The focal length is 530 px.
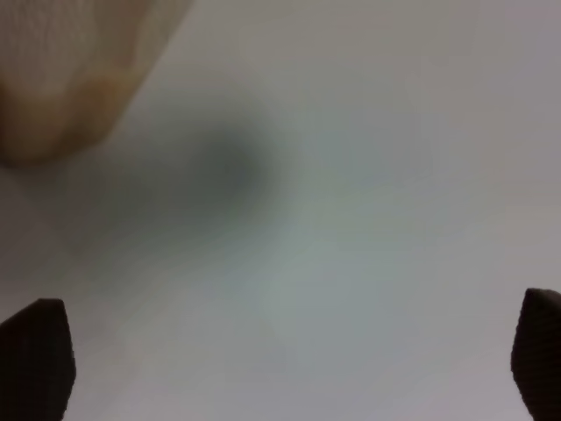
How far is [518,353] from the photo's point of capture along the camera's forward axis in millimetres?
121

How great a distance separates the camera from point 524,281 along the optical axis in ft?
0.909

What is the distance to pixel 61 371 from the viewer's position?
114 millimetres

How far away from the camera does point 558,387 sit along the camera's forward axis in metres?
0.106

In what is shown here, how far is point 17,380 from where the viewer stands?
0.097 metres

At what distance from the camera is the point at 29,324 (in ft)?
0.334

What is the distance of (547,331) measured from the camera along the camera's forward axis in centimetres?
10.9
